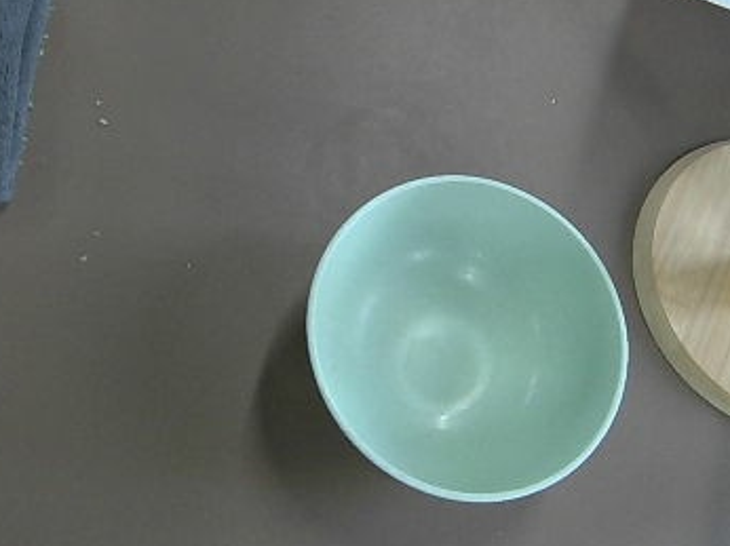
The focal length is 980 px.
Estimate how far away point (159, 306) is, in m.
0.437
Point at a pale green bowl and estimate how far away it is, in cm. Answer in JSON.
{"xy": [463, 315], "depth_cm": 44.4}
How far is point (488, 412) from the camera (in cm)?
42.9
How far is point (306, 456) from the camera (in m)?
0.424
